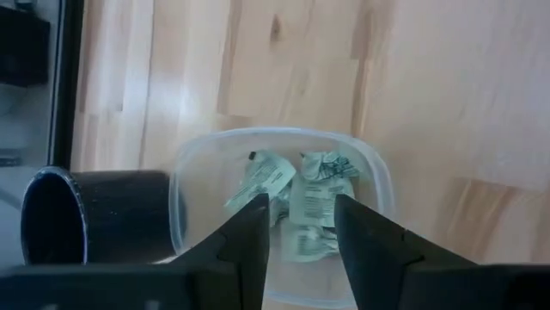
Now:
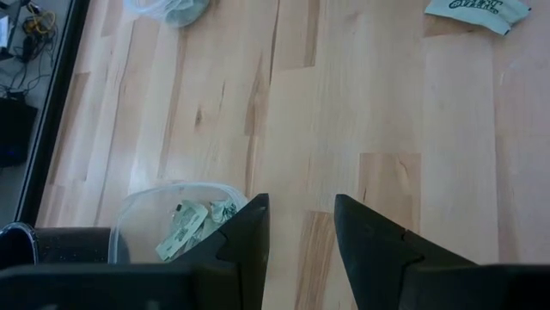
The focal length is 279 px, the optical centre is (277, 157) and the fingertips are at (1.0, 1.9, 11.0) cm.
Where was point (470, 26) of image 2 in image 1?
out of view
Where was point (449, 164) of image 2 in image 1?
out of view
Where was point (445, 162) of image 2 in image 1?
out of view
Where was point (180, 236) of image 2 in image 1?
[256, 195]
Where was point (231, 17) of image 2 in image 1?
out of view
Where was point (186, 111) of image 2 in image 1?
[256, 20]
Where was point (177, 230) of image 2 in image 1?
[251, 186]
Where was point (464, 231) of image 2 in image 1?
out of view
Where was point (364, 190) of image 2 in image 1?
out of view
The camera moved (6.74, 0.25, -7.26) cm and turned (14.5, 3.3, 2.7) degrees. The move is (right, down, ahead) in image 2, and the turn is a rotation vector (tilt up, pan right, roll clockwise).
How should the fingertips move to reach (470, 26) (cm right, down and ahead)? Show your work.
Same point in image 1: out of view, so can't triangulate
Depth by eye ≈ 20.0 cm
Right of the camera ≈ 14.0 cm
Down from the camera ≈ -9.5 cm
Offset = (right, down, depth) − fingertips = (14.0, -9.5, 20.0) − (1.0, 1.9, 11.0) = (13.0, -11.4, 9.0) cm
Between the fingers? no
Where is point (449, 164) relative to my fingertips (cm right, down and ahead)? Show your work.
Same point in image 1: out of view, so can't triangulate
Depth by eye ≈ 19.0 cm
Right of the camera = (x − centre x) × depth ÷ focal length = (449 − 277) × 19.0 ÷ 279 = 11.7 cm
Down from the camera = (y − centre y) × depth ÷ focal length = (164 − 157) × 19.0 ÷ 279 = 0.5 cm
Offset = (right, down, depth) − fingertips = (11.7, 0.5, 19.0) − (1.0, 1.9, 11.0) = (10.7, -1.4, 8.0) cm
Between the fingers? no
